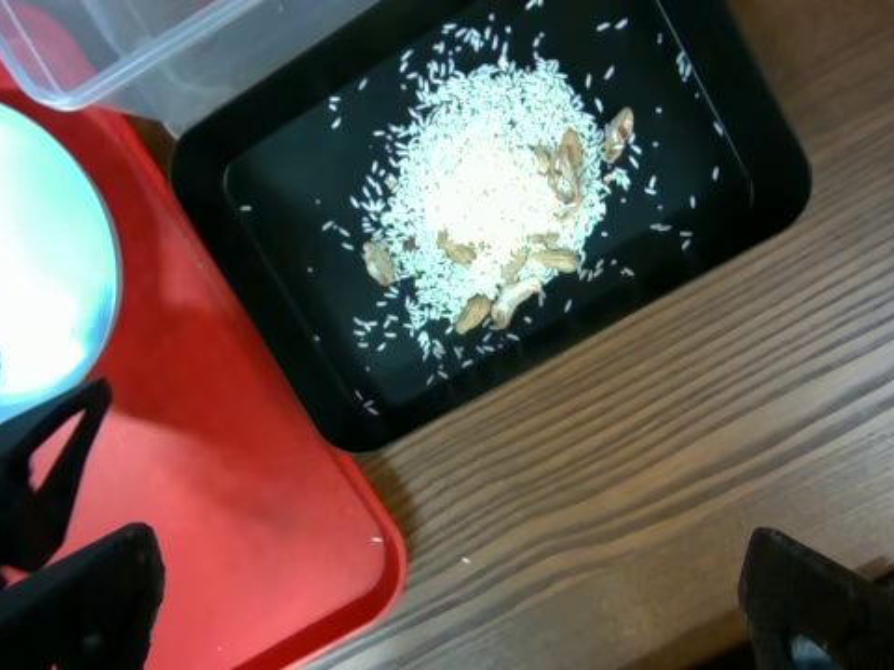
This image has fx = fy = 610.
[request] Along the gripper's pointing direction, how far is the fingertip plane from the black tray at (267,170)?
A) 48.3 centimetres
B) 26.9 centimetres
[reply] B
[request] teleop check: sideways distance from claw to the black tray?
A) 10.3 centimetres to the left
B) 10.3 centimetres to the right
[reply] A
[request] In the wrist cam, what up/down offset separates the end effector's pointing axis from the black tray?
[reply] 1.5 centimetres up
